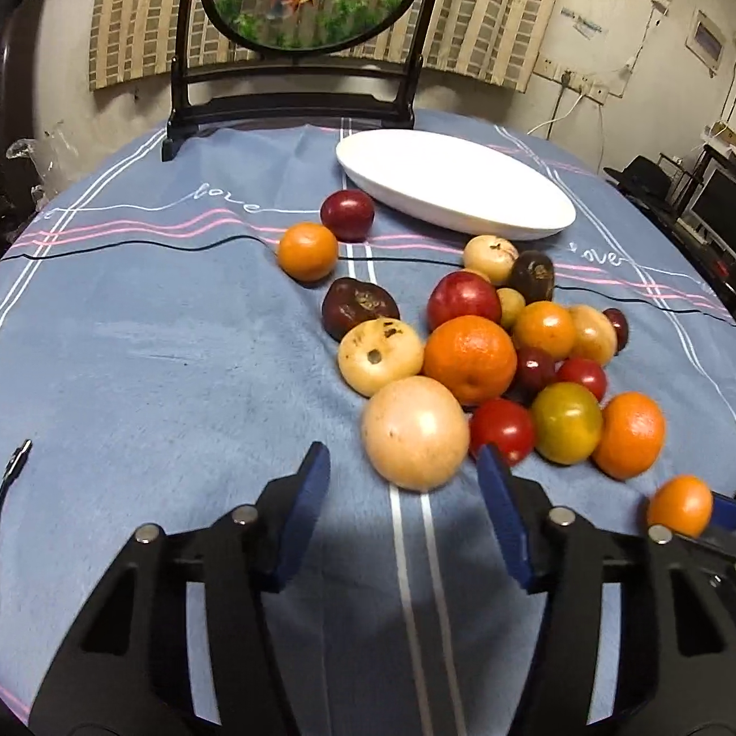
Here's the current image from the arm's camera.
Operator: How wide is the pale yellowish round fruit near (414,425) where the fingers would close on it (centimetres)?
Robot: 4.0 cm
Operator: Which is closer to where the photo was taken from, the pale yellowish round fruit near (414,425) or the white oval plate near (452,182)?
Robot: The pale yellowish round fruit
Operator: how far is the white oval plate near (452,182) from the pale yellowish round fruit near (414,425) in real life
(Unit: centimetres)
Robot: 32.0 cm
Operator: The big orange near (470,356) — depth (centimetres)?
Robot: 15.0 cm
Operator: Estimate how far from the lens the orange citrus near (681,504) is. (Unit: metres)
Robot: 0.110 m
